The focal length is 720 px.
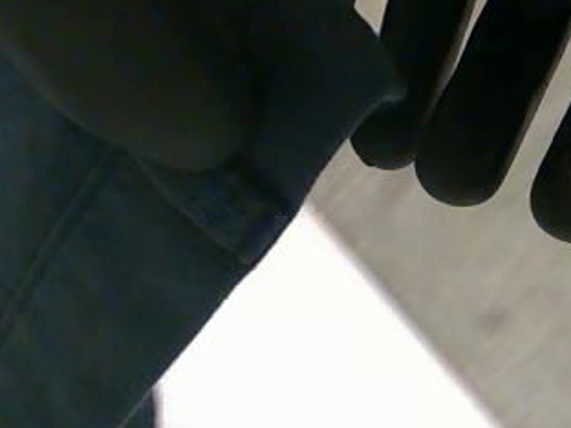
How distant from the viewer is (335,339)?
638mm

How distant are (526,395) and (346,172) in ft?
0.979

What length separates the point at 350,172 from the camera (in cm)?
78.5

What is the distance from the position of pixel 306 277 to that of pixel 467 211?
6.99 inches

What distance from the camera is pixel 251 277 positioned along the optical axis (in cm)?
62.7

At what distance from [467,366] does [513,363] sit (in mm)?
48

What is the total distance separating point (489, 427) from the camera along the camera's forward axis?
0.700m

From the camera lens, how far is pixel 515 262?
69.4cm

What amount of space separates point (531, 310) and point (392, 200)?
7.18 inches

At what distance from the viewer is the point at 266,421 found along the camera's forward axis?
0.499m

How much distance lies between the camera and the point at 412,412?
0.629 meters

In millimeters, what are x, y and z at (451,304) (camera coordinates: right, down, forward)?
(172, 94, 733)

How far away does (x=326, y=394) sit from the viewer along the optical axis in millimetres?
567

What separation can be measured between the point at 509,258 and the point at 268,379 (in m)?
0.296

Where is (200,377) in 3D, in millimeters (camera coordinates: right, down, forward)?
(-56, 110, 492)

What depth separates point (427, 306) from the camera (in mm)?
747

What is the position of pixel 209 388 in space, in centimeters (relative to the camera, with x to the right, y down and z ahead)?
(-5.0, 11.7, 48.9)
